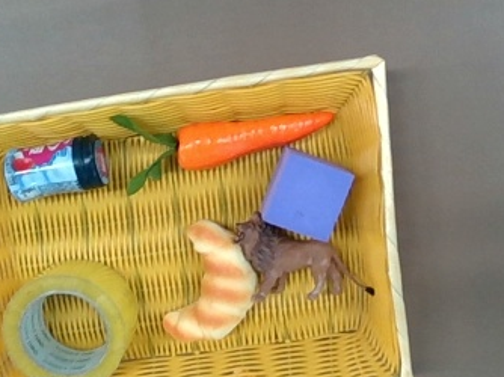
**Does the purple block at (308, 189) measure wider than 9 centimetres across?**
No

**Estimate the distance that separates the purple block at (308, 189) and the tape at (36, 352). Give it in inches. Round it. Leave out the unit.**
12

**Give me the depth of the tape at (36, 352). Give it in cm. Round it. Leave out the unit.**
54

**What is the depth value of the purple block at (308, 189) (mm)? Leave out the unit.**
486

